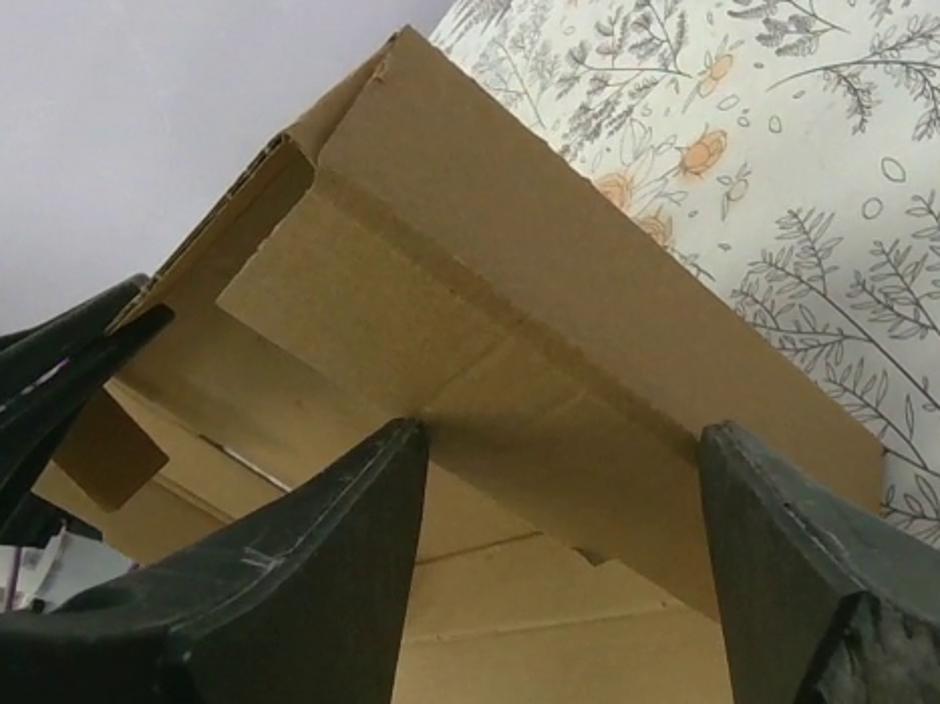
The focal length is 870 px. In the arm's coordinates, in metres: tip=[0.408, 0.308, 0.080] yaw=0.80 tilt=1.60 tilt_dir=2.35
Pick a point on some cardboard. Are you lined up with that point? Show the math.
Cardboard: pixel (411, 274)
Where the gripper would land if lowered vertically: (561, 436)
Error right in the picture ≈ 0.013 m (measured parallel to the ground, though from here the point appears left of the landing spot)
Error up in the picture ≈ 0.003 m
Picture right, in the arm's axes = (cos(yaw), sin(yaw)) = (cos(0.80), sin(0.80)) = (0.697, 0.717)
Picture up, in the arm's axes = (-sin(yaw), cos(yaw)) = (-0.717, 0.697)
Move = error right · picture right + error up · picture up = 0.013 · (0.697, 0.717) + 0.003 · (-0.717, 0.697) = (0.007, 0.011) m
New position = tip + move = (0.408, 0.308) + (0.007, 0.011) = (0.415, 0.319) m
Distance to move = √(0.007² + 0.011²) = 0.013 m
Lined up (within 0.02 m)? 0.013 < 0.02, so yes
